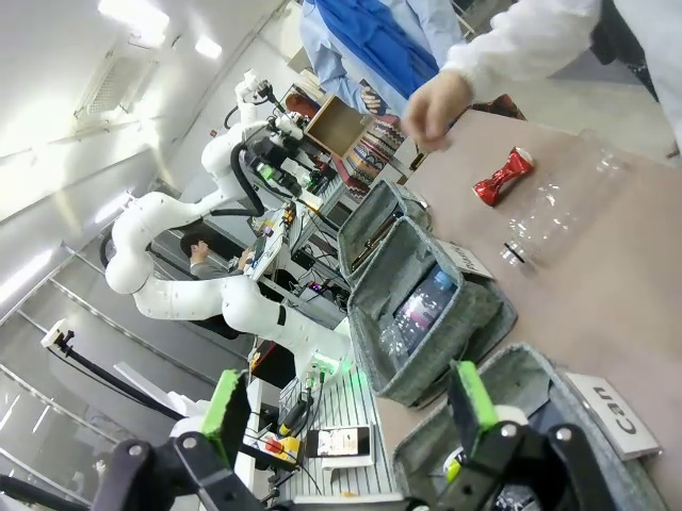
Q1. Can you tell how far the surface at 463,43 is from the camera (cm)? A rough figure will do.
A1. 97 cm.

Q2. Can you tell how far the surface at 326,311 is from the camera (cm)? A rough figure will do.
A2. 271 cm.

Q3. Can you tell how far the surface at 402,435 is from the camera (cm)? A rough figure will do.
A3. 55 cm.

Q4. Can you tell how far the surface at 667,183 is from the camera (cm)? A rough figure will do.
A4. 36 cm.

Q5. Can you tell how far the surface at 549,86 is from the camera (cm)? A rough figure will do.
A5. 213 cm.

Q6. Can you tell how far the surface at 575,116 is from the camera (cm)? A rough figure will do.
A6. 176 cm.

